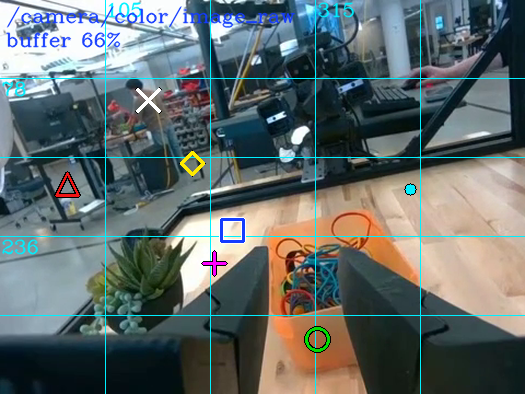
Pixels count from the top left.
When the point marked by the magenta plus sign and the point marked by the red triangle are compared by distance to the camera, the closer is the point marked by the magenta plus sign.
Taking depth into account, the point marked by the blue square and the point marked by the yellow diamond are 11 ft apart.
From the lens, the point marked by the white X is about 11 ft away.
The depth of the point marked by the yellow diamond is 12 ft.
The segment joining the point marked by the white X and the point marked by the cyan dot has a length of 11 ft.
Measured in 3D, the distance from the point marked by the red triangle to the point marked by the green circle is 13 ft.
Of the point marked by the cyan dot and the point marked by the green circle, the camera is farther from the point marked by the cyan dot.
